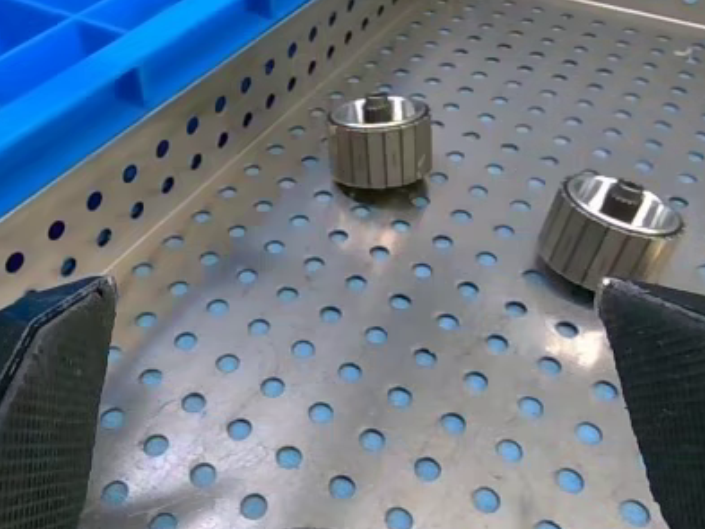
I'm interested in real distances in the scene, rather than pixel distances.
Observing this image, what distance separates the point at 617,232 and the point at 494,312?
0.04 metres

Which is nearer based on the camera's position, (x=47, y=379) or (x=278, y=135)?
(x=47, y=379)

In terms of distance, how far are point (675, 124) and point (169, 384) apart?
0.22 m

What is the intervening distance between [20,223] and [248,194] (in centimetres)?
8.9

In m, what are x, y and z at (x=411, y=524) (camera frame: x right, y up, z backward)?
(0.014, -0.060, -0.168)

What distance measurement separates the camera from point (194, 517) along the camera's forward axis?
164mm

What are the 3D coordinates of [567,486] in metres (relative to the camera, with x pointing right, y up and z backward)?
(0.051, -0.053, -0.177)

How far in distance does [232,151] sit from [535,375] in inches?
5.16

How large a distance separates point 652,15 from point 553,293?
0.658ft

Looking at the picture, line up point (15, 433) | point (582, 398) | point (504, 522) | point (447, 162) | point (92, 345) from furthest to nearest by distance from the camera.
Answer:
point (447, 162), point (582, 398), point (504, 522), point (92, 345), point (15, 433)

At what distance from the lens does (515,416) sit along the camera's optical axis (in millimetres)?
190

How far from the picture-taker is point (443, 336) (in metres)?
0.21

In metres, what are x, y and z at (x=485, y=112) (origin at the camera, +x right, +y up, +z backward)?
(0.053, 0.062, -0.290)

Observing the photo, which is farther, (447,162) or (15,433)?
(447,162)

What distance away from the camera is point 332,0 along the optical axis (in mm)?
281

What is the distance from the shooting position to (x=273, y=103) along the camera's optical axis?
271 millimetres

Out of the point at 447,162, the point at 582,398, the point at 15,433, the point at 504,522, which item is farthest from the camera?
the point at 447,162

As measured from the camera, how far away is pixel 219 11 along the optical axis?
0.22 metres

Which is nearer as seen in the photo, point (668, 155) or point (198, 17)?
point (198, 17)

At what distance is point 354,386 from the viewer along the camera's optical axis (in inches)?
7.62

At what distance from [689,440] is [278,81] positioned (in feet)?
0.70

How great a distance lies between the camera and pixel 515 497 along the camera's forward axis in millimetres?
174

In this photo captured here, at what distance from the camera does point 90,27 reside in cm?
25.0
